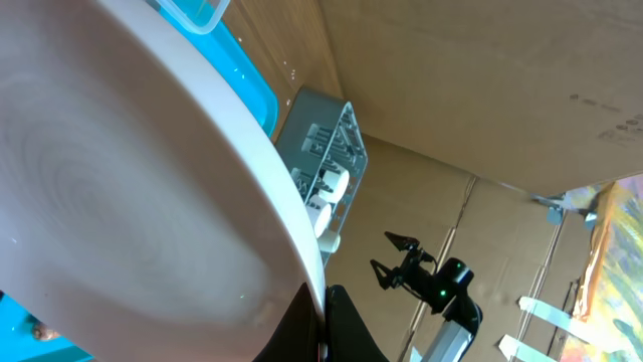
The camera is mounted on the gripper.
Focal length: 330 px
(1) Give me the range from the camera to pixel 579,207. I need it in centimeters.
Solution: Approximately 105.8 centimeters
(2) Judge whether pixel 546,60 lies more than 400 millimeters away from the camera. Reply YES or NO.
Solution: YES
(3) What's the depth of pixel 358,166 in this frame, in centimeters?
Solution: Approximately 106.2 centimeters
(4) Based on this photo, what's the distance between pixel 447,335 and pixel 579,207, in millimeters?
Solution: Approximately 721 millimeters
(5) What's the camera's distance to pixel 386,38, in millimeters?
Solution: Approximately 621 millimeters
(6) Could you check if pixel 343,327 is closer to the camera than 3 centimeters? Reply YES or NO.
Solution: NO
